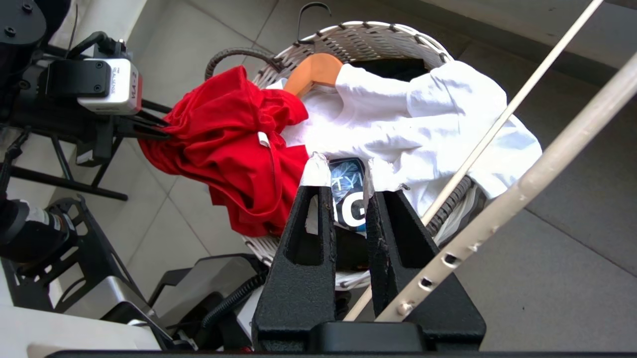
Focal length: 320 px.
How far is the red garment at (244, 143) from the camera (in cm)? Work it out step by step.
True size ≈ 15.8 cm
Opposite edges: (209, 187), (286, 92)
Apparent size = √((286 − 209)² + (187 − 92)²) = 122 px
Depth = focal length × true size ÷ apparent size = 320 × 15.8 ÷ 122 = 41.4 cm
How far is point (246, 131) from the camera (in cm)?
38.5
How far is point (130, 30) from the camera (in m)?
1.301
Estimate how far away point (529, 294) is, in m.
0.553
